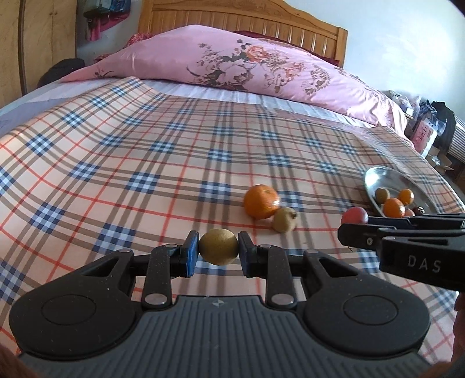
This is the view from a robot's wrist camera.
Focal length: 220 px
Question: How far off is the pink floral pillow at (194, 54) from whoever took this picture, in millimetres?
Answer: About 692 millimetres

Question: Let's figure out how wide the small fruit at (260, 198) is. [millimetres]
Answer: About 40 millimetres

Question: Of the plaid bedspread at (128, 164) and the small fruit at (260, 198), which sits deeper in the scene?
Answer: The plaid bedspread

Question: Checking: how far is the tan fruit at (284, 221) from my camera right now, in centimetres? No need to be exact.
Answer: About 23 centimetres

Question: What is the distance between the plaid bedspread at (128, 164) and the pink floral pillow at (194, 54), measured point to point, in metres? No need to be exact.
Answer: About 0.59 metres

